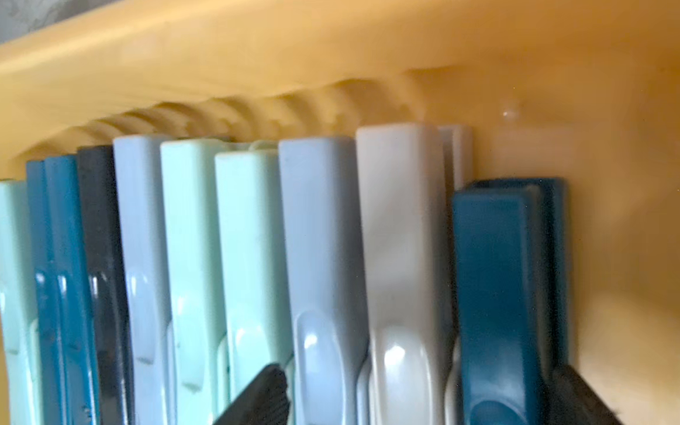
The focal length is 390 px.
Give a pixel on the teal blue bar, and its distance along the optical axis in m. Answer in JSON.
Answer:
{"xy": [500, 308], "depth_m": 0.086}

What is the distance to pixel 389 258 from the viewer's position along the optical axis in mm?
98

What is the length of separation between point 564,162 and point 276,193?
0.086 meters

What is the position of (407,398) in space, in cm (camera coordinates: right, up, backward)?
(1.7, -4.2, -10.1)

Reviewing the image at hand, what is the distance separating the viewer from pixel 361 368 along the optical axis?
11.3cm

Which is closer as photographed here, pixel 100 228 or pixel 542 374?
pixel 542 374

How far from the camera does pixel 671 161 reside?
8.5cm

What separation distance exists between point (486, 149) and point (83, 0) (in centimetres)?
25.6

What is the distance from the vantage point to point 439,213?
9.6 centimetres

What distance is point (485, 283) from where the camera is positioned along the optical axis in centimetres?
8.7

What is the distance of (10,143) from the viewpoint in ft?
0.758

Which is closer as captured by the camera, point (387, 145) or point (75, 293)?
point (387, 145)

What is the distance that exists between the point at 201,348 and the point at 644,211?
0.150 metres

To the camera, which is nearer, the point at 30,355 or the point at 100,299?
the point at 100,299

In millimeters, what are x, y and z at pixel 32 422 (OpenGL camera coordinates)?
(-153, -99, -250)

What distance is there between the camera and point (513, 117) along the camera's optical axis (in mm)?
104

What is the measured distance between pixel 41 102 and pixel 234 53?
0.111 metres

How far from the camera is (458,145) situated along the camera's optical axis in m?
0.103
